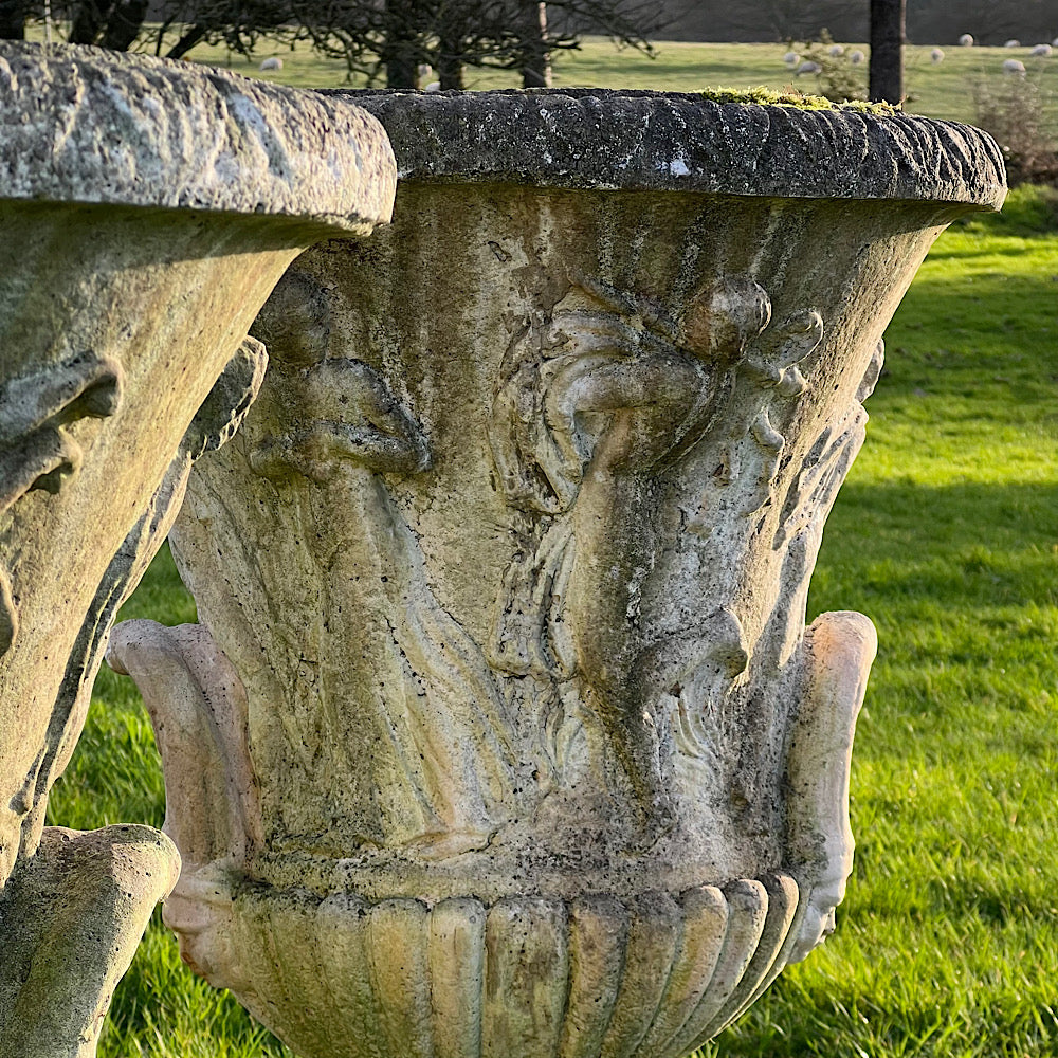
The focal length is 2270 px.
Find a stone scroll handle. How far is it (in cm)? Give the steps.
Pixel: (196, 776)
Endpoints: (177, 626), (227, 985)
Span in pixels = sqrt((227 - 177)**2 + (985 - 626)**2) = 362 px
Real span ~ 27.9 cm
Depth = focal length * real span / span in pixels = 2270 * 27.9 / 362 = 175.0 cm
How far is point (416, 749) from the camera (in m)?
1.670
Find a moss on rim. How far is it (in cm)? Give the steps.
Pixel: (792, 99)
Endpoints: (699, 93), (900, 112)
Span in pixels = sqrt((900 - 699)**2 + (112 - 93)**2) = 202 px
Real span ~ 15.1 cm
Depth = focal length * real span / span in pixels = 2270 * 15.1 / 202 = 169.7 cm
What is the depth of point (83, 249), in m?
1.094
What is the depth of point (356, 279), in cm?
157.0
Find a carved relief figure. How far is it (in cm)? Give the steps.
Pixel: (393, 610)
Endpoints: (287, 276), (443, 856)
Span in pixels = sqrt((443 - 287)**2 + (856 - 276)**2) = 601 px
Real span ~ 43.7 cm
Depth = focal length * real span / span in pixels = 2270 * 43.7 / 601 = 165.1 cm
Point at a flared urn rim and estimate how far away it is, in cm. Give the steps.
Pixel: (682, 147)
Endpoints: (328, 94), (1000, 163)
Span in pixels = sqrt((1000 - 328)**2 + (163 - 94)**2) = 676 px
Real span ~ 44.5 cm
Depth = focal length * real span / span in pixels = 2270 * 44.5 / 676 = 149.4 cm
